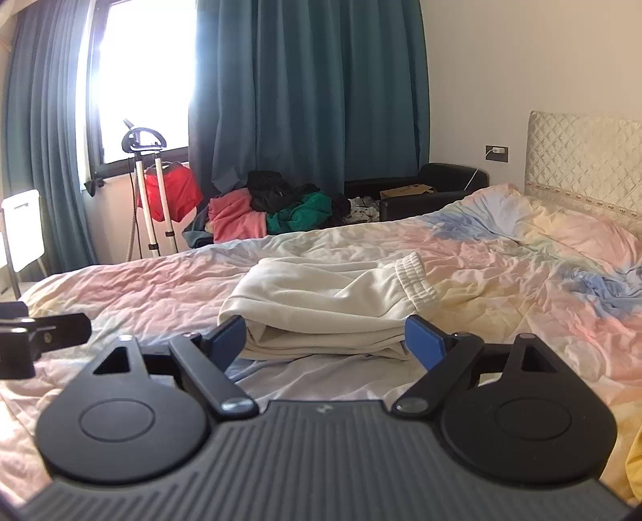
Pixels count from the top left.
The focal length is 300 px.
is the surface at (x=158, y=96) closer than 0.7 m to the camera no
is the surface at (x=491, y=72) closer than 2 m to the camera yes
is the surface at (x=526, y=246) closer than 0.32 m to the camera no
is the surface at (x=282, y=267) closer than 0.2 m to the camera no
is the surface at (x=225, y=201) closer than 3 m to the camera yes
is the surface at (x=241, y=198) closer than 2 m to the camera yes
